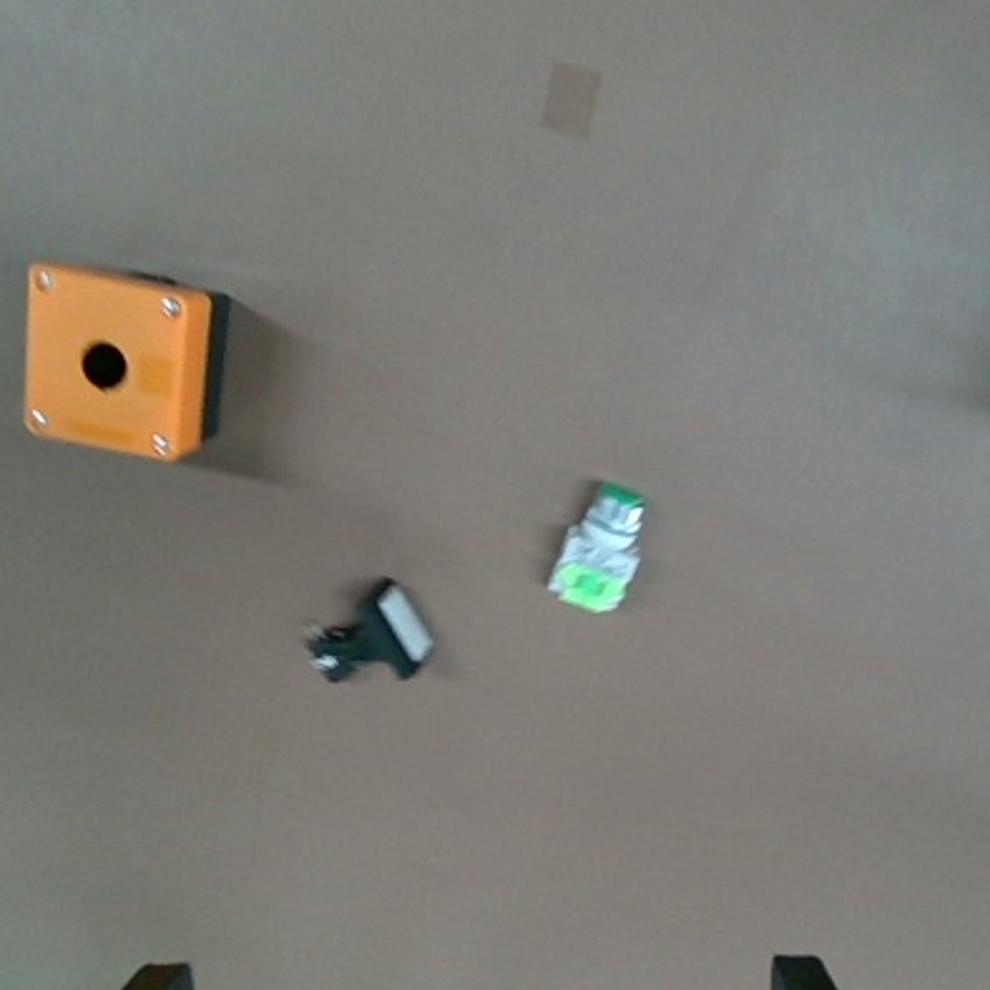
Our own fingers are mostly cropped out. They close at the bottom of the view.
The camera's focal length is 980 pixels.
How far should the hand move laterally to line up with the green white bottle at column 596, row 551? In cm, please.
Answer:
About 3.4 centimeters to the right.
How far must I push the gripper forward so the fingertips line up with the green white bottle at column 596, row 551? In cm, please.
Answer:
Approx. 35.8 centimeters.
